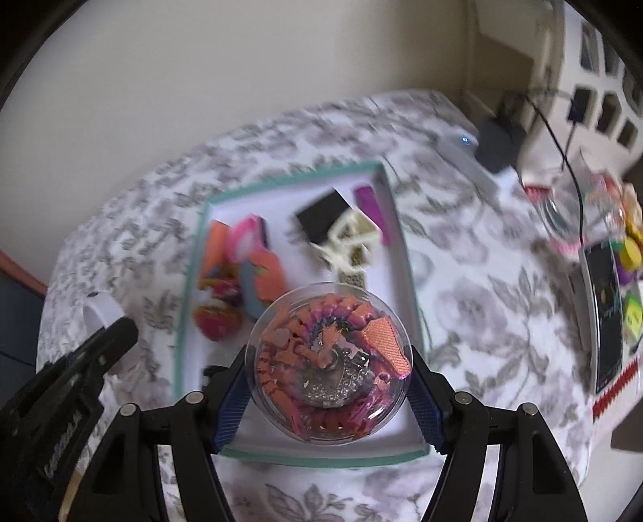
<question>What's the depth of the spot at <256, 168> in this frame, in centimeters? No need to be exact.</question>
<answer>33 cm</answer>
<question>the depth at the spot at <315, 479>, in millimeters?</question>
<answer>166 mm</answer>
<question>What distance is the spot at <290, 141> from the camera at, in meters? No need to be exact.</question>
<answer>0.34 m</answer>
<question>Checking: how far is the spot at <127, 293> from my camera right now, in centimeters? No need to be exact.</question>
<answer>30 cm</answer>
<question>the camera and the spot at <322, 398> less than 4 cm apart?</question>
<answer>no</answer>
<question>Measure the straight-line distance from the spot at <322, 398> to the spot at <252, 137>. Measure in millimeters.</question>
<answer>443 mm</answer>
